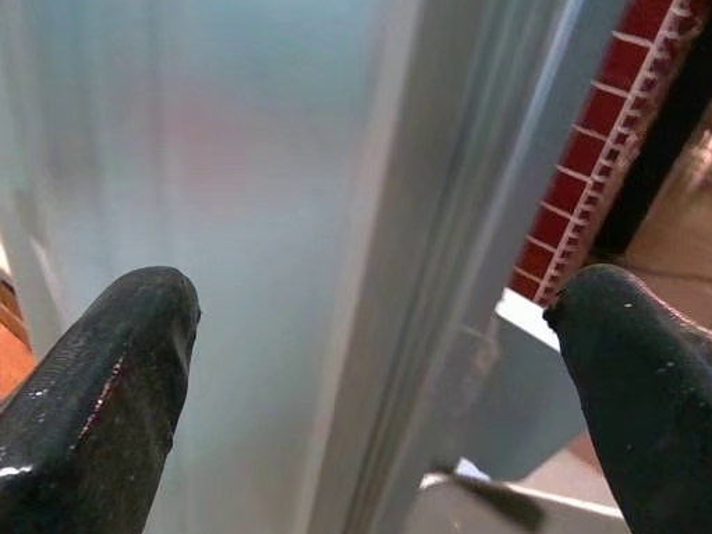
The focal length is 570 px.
Which one is farther, camera-wise: the spot at (705,427) or the spot at (605,329)? Between the spot at (705,427) and the spot at (605,329), the one lying at greater depth is the spot at (605,329).
Judge whether the spot at (645,515) lies more than 5 cm away from the camera. (Y/N) Y
How much distance separates the camera from the spot at (663,531) (centimetres)? The distance from the camera to the spot at (663,531) is 7.3 cm.
